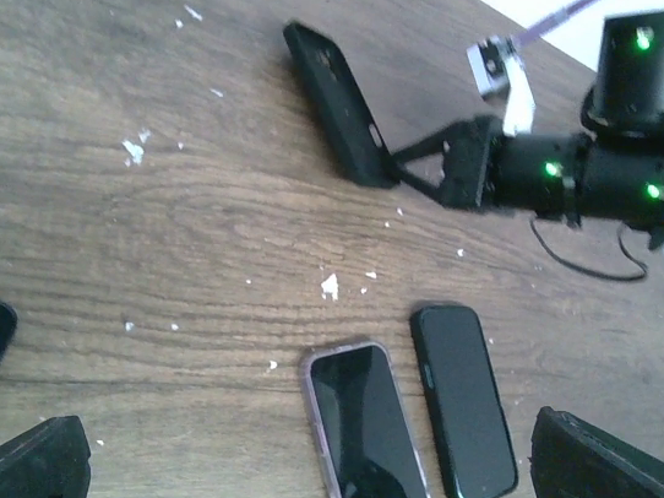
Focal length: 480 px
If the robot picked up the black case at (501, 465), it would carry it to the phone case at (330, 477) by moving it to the left in the frame.
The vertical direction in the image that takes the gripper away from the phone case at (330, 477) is up.
